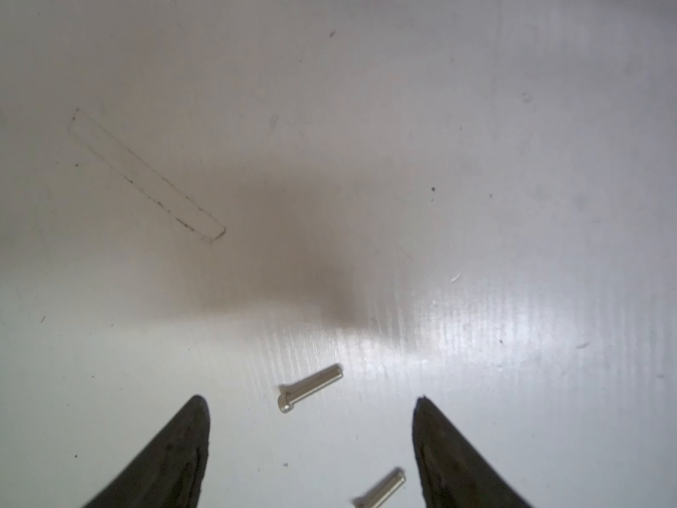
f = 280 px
the thin silver screw at column 331, row 374 left-right relation to gripper: Right.
